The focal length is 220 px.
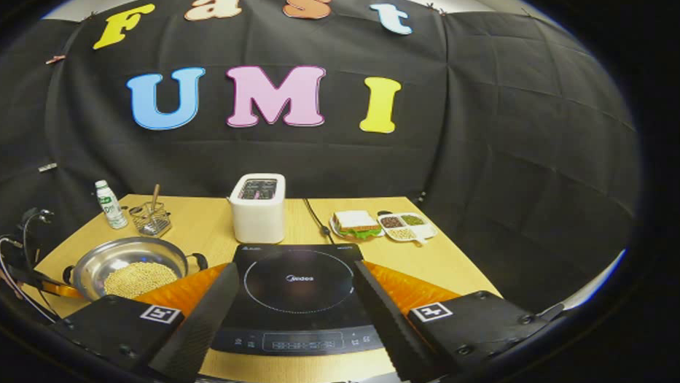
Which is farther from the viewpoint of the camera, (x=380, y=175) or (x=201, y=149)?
(x=380, y=175)

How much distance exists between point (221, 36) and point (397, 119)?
78.7 centimetres

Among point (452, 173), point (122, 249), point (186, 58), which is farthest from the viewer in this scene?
point (452, 173)

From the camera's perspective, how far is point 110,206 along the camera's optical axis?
36.6 cm

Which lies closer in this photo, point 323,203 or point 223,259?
point 223,259

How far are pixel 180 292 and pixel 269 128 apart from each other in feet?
2.427

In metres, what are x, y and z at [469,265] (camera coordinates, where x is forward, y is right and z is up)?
(0.467, 0.363, -0.215)

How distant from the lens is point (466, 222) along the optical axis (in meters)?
0.887

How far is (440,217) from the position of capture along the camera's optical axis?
1.025m

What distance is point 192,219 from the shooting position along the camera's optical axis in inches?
22.59

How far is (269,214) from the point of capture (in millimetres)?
471

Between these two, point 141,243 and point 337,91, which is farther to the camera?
point 337,91

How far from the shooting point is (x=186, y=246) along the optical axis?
44.5 cm

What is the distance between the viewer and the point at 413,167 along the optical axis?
39.00 inches

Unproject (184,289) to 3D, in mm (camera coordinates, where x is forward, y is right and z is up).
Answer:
(84, -80, -62)

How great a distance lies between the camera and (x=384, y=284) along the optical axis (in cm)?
11.6

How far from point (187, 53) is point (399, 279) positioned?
92.1cm

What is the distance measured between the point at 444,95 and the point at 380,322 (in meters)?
1.084

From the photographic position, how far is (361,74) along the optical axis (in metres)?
0.718

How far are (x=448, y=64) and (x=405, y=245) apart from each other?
95.4 centimetres

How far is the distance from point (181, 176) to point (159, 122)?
10.62 inches

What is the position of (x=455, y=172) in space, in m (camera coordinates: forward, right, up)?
(0.924, 0.560, 0.098)

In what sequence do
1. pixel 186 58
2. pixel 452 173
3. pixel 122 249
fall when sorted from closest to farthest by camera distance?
pixel 122 249 < pixel 186 58 < pixel 452 173
